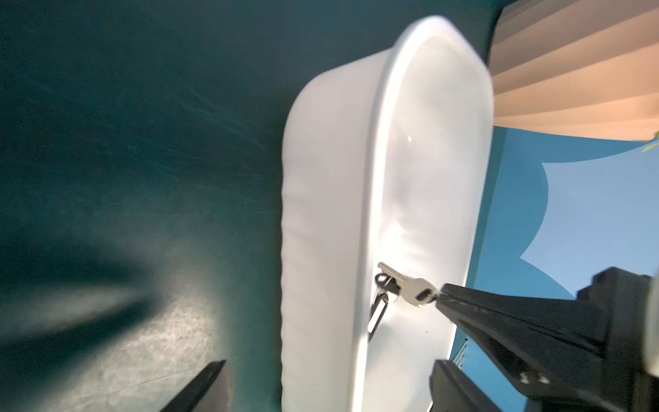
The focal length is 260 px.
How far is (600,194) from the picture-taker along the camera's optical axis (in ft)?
1.62

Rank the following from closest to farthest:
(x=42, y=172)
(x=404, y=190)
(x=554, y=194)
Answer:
(x=42, y=172) < (x=404, y=190) < (x=554, y=194)

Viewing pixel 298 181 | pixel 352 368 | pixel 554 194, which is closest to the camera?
pixel 352 368

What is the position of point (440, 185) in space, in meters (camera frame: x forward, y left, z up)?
(0.194, -0.083, 0.014)

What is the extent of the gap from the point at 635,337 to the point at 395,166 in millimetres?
155

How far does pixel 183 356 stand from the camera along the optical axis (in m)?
0.11

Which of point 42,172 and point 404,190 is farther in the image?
point 404,190

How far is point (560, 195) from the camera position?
1.732ft

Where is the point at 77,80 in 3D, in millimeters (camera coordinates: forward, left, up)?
(75, 72, 34)

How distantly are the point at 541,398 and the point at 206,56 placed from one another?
22.0 cm

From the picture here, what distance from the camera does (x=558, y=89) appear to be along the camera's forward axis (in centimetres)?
29.6

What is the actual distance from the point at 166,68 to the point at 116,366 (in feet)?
0.34

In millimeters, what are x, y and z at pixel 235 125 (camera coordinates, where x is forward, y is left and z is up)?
(111, 40, 32)

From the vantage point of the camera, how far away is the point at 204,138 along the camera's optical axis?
103 mm

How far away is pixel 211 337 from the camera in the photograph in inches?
4.79

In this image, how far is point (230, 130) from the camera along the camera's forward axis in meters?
0.11

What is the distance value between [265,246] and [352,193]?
67mm

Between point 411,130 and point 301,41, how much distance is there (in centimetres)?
9.5

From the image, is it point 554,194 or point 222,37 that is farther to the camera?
point 554,194

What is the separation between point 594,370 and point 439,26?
16.2cm

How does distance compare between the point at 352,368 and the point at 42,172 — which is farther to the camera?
the point at 352,368

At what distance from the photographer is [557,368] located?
0.410 feet

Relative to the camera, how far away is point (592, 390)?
119 millimetres
